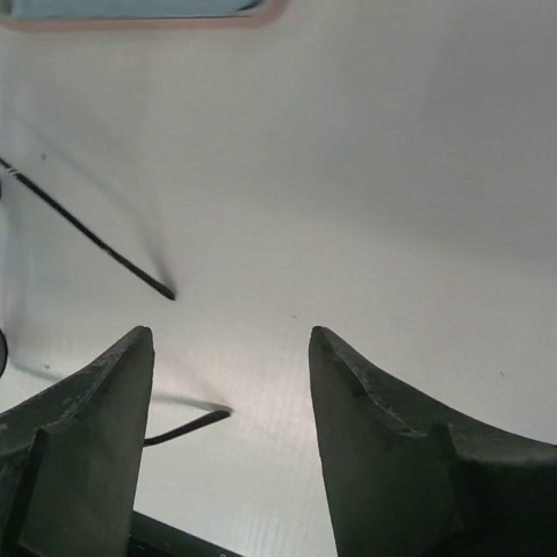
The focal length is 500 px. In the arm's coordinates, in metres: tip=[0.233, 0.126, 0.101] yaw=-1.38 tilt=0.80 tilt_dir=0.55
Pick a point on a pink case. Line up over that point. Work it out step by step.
Pink case: at (63, 23)
Going straight down, the gripper lands at: (299, 285)
Error right in the image ≈ -0.127 m
Error up in the image ≈ 0.132 m
Image right, in the arm's axes = (cos(yaw), sin(yaw)) = (cos(-1.38), sin(-1.38)) = (0.190, -0.982)
Image up, in the arm's axes = (-sin(yaw), cos(yaw)) = (0.982, 0.190)
Move = error right × image right + error up × image up = -0.127 × (0.190, -0.982) + 0.132 × (0.982, 0.190) = (0.105, 0.150) m
New position = tip + move = (0.233, 0.126) + (0.105, 0.150) = (0.338, 0.276) m
Distance to move = √(0.105² + 0.150²) = 0.183 m
Lined up to begin with (within 0.02 m)? 0.183 ≥ 0.02, so no
